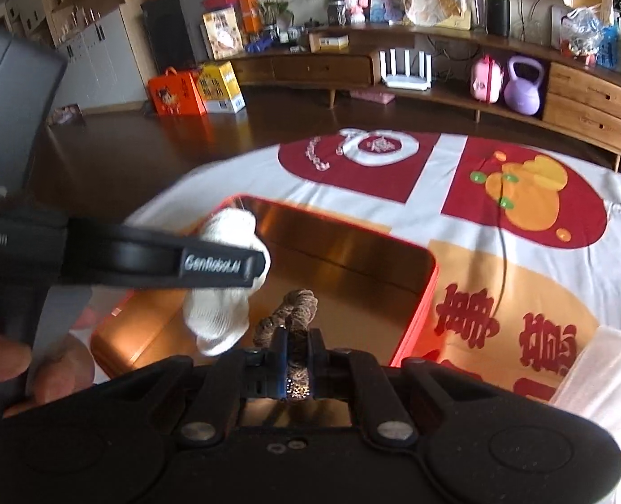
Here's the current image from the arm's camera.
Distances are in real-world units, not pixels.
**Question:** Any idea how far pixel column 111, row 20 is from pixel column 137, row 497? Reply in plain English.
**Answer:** About 3060 millimeters, straight-line.

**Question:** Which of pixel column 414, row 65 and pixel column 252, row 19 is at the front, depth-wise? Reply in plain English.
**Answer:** Pixel column 414, row 65 is closer.

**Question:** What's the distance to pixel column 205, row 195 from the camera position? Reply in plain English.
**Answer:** Depth: 406 millimeters.

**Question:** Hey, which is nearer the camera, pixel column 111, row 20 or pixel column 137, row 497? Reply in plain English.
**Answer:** That's pixel column 137, row 497.

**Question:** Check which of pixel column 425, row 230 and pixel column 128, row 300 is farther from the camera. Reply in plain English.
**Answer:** Pixel column 425, row 230 is further.

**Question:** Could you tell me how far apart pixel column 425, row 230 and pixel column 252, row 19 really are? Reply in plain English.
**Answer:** I'd say 2098 millimeters.

